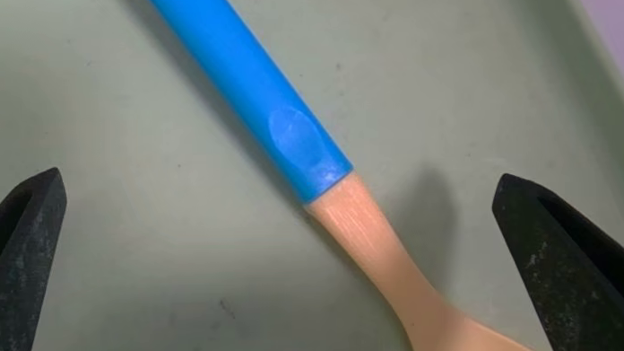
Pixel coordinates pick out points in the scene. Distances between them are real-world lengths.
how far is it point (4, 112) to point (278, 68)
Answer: ~2.8 inches
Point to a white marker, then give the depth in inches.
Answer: I can't tell, because I don't see any white marker.
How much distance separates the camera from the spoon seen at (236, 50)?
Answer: ~5.2 inches
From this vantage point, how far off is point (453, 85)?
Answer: ~6.1 inches
